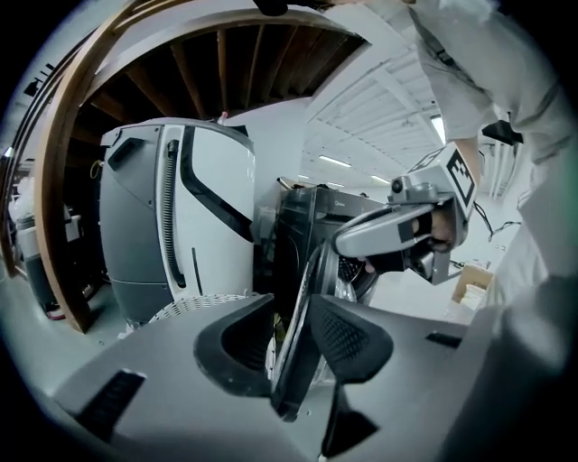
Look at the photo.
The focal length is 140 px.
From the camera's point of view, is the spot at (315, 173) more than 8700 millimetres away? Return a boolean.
False
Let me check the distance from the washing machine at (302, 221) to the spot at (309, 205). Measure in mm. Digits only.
81
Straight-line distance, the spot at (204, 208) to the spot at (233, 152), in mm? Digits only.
231
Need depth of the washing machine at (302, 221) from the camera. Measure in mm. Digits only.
583
